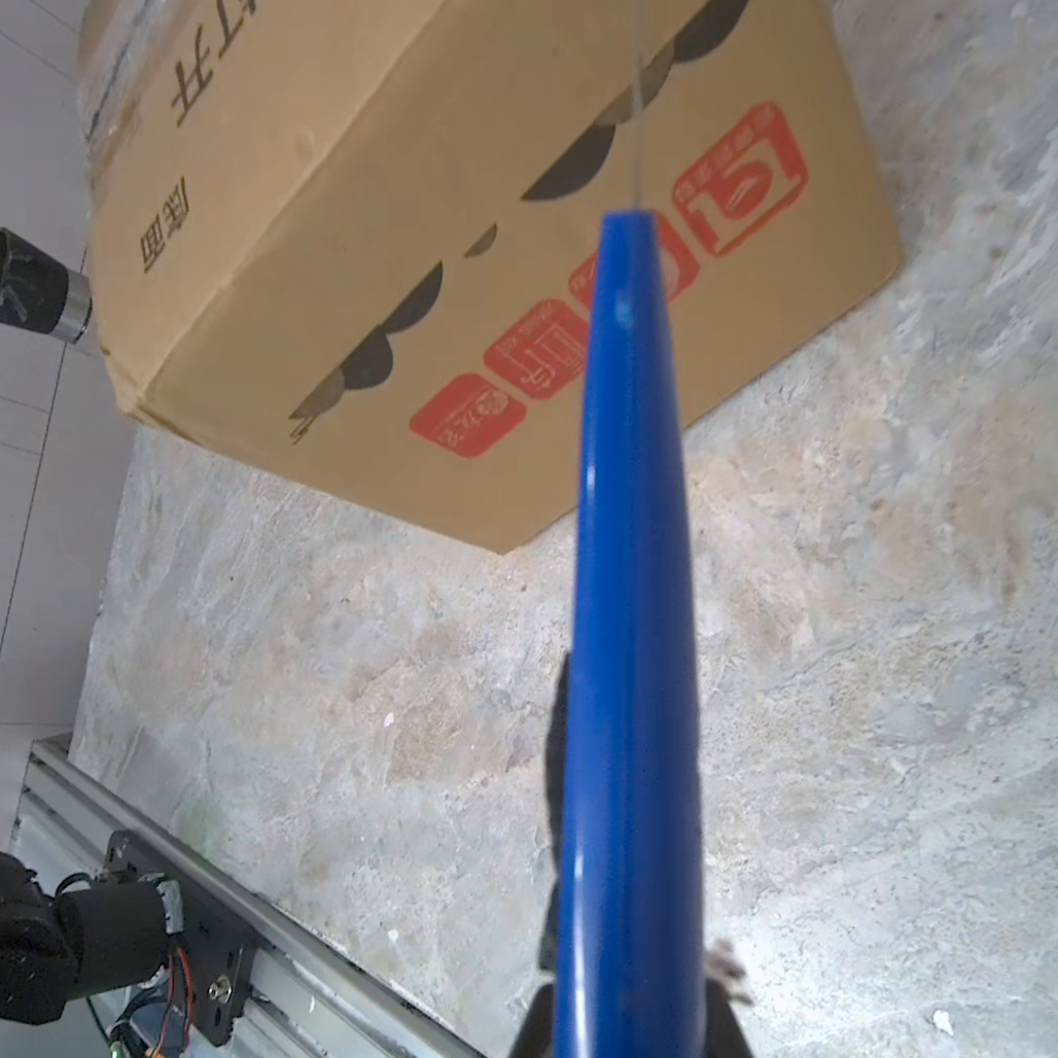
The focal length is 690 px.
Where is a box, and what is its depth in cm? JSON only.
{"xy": [463, 231], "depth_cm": 19.4}
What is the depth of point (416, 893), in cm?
37.6
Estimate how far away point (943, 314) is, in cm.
26.3
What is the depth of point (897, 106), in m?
0.282
